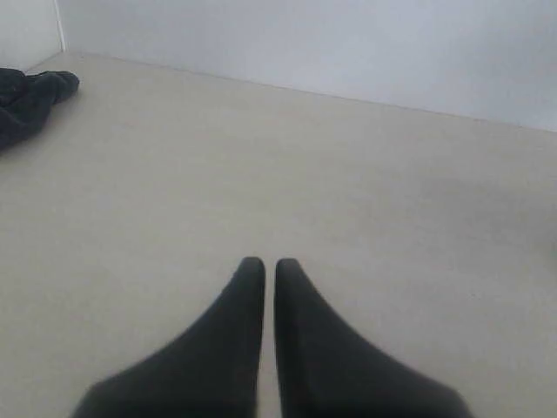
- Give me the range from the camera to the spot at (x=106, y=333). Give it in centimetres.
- Around 29.8 cm.
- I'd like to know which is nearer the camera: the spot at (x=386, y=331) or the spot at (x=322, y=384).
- The spot at (x=322, y=384).
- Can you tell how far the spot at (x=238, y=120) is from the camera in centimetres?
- Around 59.0 cm.
